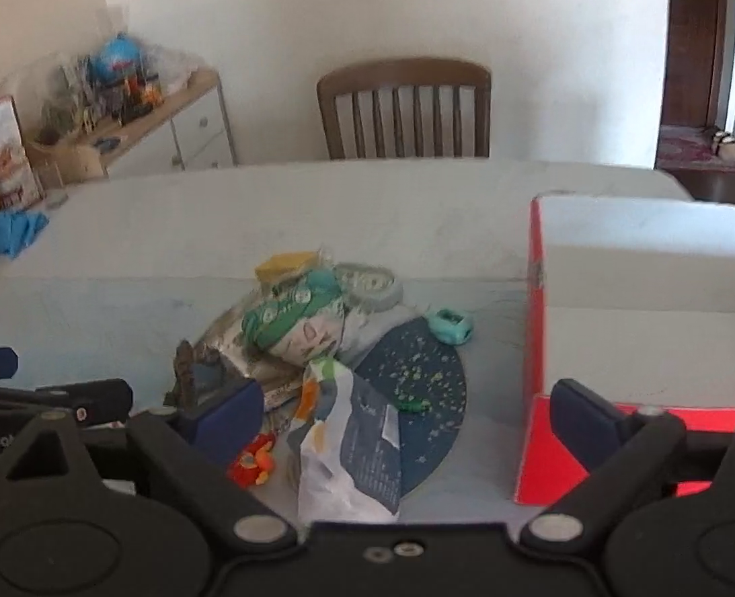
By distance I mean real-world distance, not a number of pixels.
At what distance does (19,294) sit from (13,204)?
0.349 metres

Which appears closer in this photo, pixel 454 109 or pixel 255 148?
pixel 454 109

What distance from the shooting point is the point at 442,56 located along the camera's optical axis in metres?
1.205

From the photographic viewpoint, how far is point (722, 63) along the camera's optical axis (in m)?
2.215

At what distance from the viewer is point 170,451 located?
0.257ft

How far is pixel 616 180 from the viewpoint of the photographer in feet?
1.964

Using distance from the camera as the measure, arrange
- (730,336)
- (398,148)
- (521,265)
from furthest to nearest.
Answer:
(398,148) > (521,265) > (730,336)

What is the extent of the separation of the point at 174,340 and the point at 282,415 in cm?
15.6

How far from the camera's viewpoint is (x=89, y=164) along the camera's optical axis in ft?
2.782

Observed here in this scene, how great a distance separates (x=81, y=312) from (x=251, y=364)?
28.1 cm

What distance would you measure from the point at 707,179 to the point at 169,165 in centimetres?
247.5

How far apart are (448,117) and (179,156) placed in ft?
2.306

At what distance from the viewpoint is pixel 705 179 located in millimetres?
2117

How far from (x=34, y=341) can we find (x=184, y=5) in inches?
45.04

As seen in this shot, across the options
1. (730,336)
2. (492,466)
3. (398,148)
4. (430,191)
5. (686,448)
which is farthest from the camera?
(398,148)

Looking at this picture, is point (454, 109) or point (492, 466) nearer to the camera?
point (492, 466)

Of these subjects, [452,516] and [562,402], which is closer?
[562,402]

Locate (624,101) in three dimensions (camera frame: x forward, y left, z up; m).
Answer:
(1.187, -0.713, 0.549)

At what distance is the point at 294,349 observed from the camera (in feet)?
1.181

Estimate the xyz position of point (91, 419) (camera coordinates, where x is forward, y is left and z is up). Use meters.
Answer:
(0.191, 0.121, -0.054)

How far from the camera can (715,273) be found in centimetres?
35.8

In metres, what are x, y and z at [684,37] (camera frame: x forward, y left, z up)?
(2.232, -1.865, 1.540)

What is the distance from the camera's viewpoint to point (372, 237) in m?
0.554
